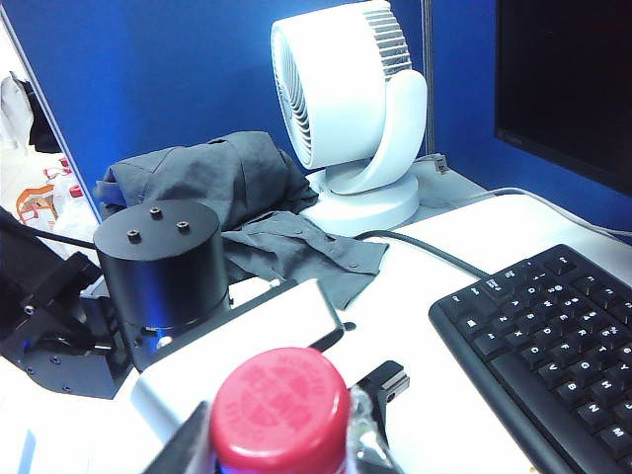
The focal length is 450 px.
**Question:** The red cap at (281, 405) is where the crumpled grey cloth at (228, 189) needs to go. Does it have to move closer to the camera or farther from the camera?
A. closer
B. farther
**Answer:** A

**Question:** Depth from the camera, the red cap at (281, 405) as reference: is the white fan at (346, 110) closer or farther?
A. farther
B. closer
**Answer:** A

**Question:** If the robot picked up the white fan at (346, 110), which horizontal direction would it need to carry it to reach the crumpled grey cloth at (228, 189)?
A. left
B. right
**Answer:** A

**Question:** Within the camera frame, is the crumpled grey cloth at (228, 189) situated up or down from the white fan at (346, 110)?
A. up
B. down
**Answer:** B

